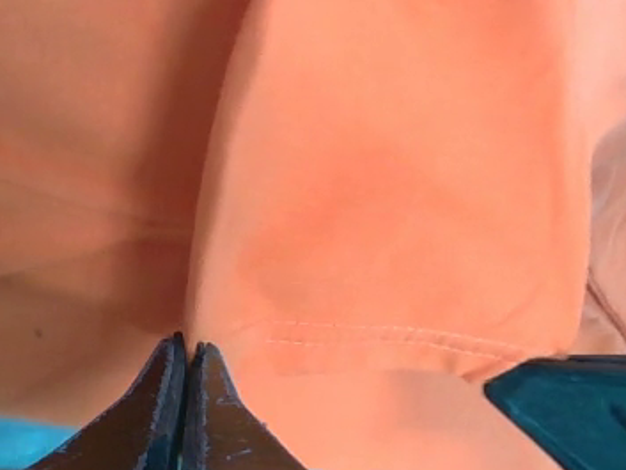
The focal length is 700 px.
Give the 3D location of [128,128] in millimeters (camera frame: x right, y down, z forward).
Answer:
(-42, -24, 155)

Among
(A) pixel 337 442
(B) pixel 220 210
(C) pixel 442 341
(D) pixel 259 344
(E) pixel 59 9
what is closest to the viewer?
(E) pixel 59 9

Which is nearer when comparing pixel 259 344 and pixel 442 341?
pixel 259 344

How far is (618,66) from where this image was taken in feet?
0.983

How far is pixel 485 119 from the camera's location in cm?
21.1

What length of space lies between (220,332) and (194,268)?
20 mm

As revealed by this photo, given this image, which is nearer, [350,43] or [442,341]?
[350,43]

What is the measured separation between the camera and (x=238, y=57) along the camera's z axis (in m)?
0.157

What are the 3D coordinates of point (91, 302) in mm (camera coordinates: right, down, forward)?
(-56, 17, 169)

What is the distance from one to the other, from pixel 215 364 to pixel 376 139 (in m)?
0.089

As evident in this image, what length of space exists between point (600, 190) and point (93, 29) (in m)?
0.275

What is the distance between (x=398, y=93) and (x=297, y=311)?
65mm

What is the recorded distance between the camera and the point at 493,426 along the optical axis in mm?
379

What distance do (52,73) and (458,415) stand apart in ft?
0.884

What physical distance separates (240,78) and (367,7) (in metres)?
0.043

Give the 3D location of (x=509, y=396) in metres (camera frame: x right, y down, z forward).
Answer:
(0.059, 0.049, 0.218)

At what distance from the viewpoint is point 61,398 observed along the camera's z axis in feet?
0.576

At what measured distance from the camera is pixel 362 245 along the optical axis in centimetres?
19.5

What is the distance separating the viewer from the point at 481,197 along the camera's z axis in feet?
0.701

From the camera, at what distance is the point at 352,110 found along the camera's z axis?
18.4 centimetres

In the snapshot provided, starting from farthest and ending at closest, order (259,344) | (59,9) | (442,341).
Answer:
(442,341) → (259,344) → (59,9)

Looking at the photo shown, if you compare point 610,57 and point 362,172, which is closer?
point 362,172

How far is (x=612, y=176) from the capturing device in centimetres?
35.0
